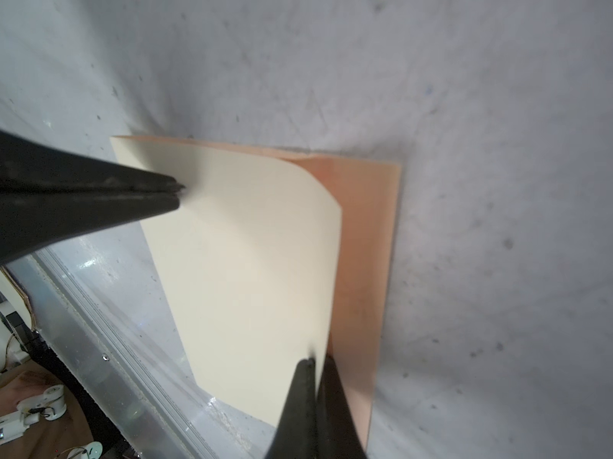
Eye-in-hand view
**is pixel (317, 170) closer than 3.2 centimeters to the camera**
no

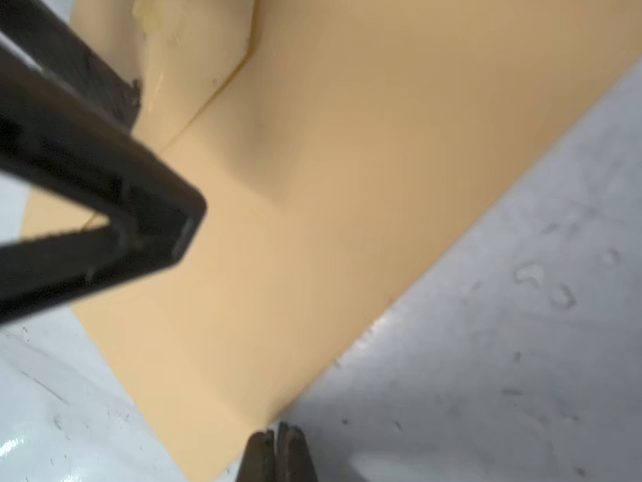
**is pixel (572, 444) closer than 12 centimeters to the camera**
yes

